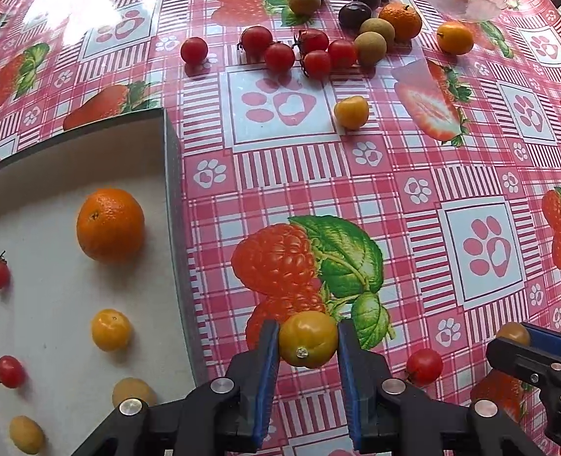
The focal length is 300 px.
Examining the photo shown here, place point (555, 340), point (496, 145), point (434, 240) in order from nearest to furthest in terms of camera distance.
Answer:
point (555, 340)
point (434, 240)
point (496, 145)

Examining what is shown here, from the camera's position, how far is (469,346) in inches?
6.31

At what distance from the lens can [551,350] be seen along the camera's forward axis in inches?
4.27

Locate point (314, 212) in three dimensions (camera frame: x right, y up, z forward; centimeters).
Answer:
(1.9, 0.9, 17.4)

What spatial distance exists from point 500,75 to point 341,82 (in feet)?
0.623

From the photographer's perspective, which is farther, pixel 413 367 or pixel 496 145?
pixel 496 145

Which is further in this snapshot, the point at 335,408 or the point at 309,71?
the point at 309,71

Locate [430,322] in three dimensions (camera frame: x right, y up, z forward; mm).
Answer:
(92, -57, 164)

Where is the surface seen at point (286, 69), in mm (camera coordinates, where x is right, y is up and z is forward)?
(2, 108, 187)

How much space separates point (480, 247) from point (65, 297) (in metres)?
0.272

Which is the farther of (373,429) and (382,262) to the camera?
(382,262)

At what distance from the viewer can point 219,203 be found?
0.171 metres

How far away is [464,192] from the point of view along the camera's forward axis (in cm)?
18.4

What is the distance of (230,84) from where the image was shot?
0.626ft

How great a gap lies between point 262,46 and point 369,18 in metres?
0.093

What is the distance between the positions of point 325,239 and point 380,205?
0.041 m

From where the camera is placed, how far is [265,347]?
3.78 inches

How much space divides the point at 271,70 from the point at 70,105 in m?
0.159

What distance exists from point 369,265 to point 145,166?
0.480 feet

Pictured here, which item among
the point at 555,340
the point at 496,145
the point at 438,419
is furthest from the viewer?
the point at 496,145

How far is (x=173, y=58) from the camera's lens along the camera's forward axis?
0.194 meters

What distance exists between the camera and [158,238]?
161 mm

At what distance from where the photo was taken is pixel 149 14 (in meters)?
0.205
